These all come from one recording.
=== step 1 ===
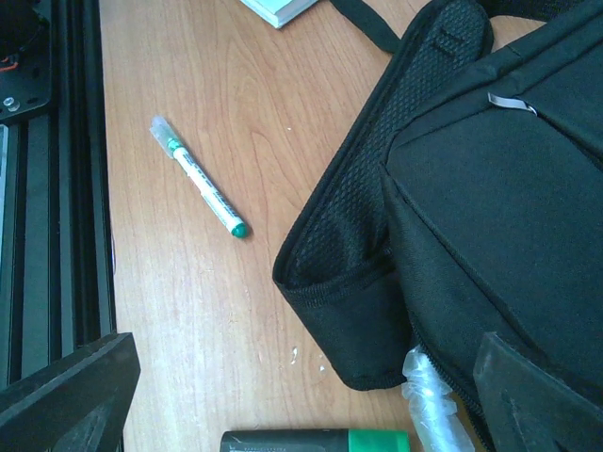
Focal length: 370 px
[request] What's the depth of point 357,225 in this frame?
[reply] 24.5 cm
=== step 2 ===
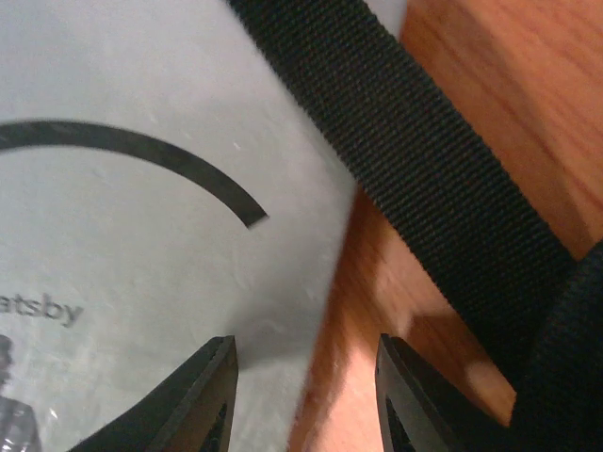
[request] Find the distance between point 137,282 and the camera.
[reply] 10.1 cm
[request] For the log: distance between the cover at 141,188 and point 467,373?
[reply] 9.3 cm
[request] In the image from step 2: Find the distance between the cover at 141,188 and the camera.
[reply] 9.8 cm
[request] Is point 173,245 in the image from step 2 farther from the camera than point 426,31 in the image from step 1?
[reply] no
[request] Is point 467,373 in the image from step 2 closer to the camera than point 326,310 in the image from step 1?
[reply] yes
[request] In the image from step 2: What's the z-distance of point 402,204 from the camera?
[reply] 8.2 cm
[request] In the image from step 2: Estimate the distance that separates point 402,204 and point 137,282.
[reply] 7.3 cm
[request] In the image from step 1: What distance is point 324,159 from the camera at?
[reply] 28.3 cm
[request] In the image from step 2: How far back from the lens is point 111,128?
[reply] 9.7 cm
